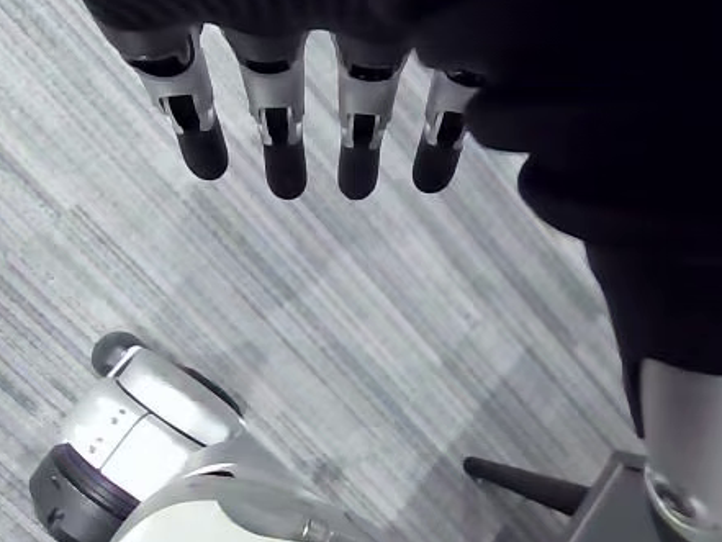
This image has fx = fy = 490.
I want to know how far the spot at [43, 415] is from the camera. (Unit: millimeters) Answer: Its depth is about 562mm.
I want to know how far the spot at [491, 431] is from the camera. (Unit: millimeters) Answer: Its depth is about 765mm.
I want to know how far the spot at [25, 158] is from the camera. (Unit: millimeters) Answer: Its depth is about 554mm.
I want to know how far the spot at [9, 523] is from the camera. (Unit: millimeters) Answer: Its depth is about 552mm.
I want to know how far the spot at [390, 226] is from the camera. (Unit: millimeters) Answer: Its depth is about 708mm.
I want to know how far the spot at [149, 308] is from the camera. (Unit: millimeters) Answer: Its depth is about 595mm.
